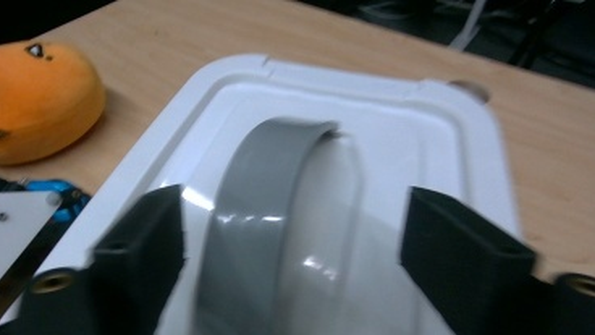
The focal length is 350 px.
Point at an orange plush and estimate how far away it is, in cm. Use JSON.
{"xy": [16, 97], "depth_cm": 30.6}
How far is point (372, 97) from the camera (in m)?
0.189
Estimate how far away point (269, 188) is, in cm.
11.3
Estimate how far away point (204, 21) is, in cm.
53.4
